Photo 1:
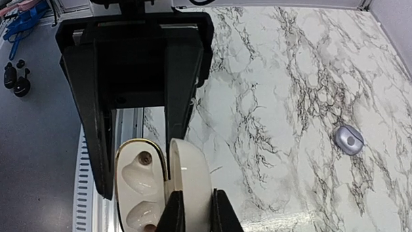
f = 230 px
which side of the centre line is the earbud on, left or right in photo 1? Right.
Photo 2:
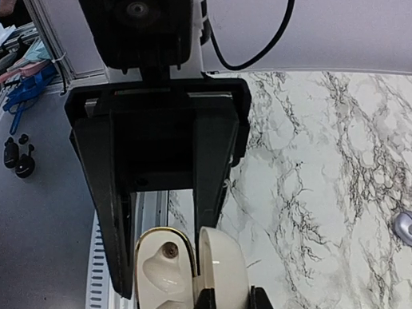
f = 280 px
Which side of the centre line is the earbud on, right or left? Right.
